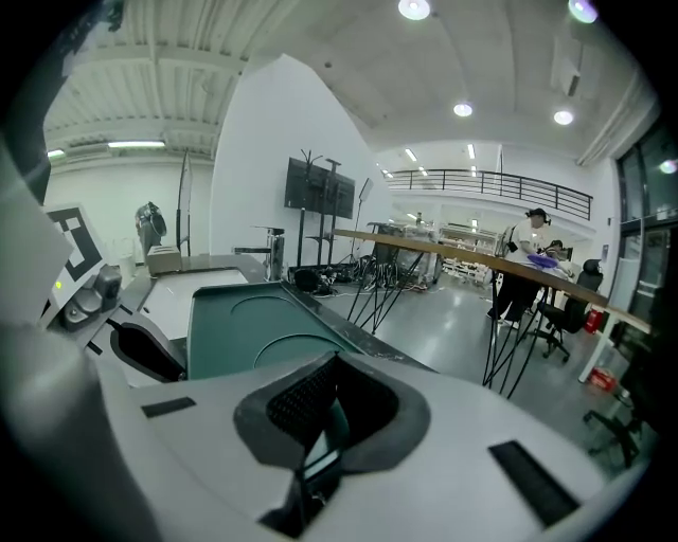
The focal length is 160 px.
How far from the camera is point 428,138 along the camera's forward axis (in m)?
4.21

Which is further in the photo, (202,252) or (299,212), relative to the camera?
(202,252)

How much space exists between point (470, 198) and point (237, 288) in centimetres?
589.3

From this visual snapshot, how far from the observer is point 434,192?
4394 mm

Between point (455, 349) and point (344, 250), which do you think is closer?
point (455, 349)

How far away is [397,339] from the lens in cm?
127.1

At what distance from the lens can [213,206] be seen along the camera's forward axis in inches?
34.47

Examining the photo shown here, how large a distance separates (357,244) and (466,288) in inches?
112.29

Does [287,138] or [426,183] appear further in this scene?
[426,183]

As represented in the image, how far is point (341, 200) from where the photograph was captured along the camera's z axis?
2356mm

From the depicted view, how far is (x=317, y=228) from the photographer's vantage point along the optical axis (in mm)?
2378

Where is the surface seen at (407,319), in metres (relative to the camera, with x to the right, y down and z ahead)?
(0.737, 0.485, 1.611)

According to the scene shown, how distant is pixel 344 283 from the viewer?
93.63 inches

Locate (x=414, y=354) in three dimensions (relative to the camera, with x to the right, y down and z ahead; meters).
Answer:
(0.592, 0.624, 1.103)

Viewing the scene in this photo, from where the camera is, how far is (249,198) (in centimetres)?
159.4

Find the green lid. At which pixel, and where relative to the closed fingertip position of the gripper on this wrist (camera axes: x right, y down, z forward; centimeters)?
(238, 328), offset (-10.1, 0.6, 4.5)

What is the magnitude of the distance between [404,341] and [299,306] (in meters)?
1.31

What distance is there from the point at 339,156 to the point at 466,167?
6.86 meters
